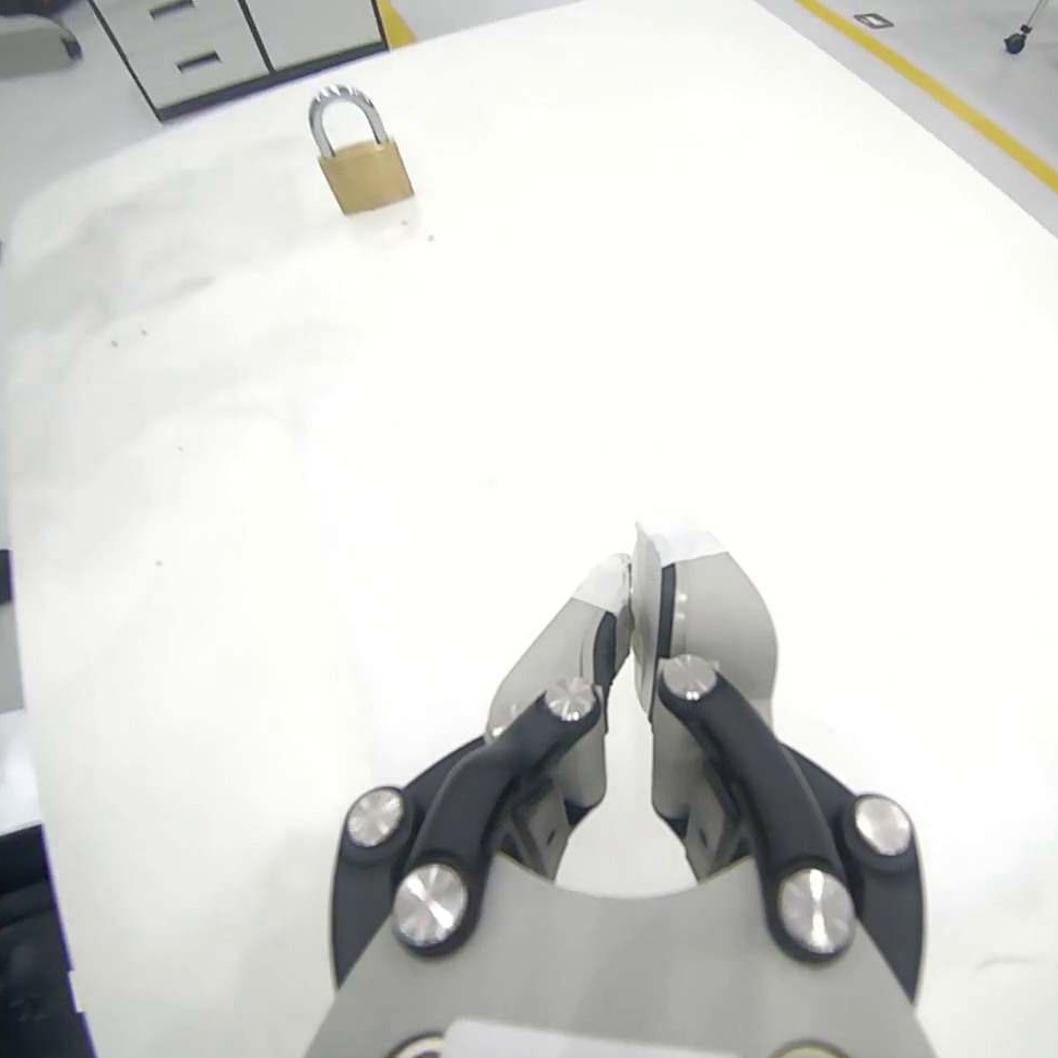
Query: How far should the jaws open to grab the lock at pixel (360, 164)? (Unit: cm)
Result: I'd put it at 4.3 cm.
